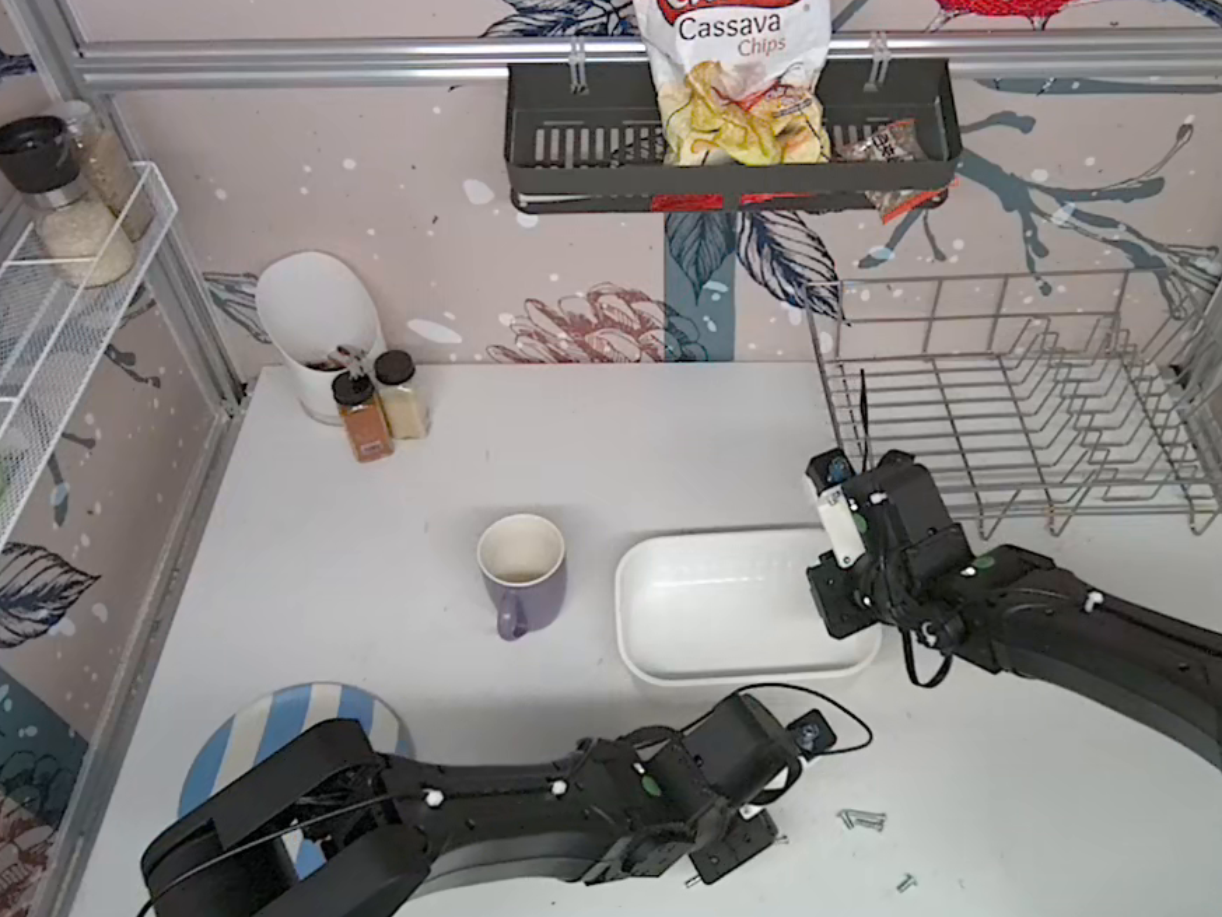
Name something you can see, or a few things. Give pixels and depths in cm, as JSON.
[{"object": "purple mug", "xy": [521, 556], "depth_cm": 98.8}, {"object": "metal dish rack", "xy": [1063, 402], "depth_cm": 112.9}, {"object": "orange spice bottle", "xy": [371, 434], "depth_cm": 113.0}, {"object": "white storage box", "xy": [694, 605], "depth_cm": 103.4}, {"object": "black lid spice jar", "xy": [41, 157], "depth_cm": 79.9}, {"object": "black wire basket", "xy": [577, 143], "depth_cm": 95.2}]
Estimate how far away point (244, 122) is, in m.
1.026
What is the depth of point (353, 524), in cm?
111.0
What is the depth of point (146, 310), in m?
1.119
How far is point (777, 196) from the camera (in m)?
0.907
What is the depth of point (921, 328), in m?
1.239
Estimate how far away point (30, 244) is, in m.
0.848
